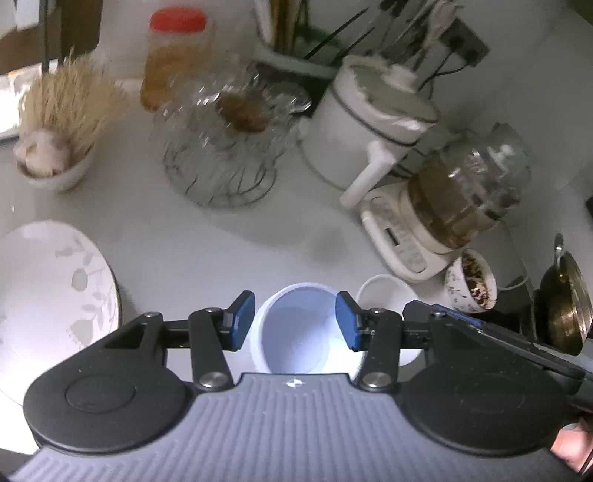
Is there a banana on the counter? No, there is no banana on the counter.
What's the range from the camera to the red-lidded jar seen at (174, 55) in mm? 334
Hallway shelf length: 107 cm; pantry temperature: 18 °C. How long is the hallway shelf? 107 cm long
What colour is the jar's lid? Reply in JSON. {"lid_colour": "red"}
Measure the pale blue-white bowl seen at (295, 326) to the spot at (242, 130), straight line. [mm] 215
What distance is the pale blue-white bowl seen at (295, 326) from the camera at in mm? 296
Say how far the spot at (136, 298) is from the red-lidded jar seen at (174, 55). [mm] 353
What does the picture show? A black and grey gripper reaches toward a pale bowl on a white counter, with a plate, a jar, glassware and kitchen appliances around it.
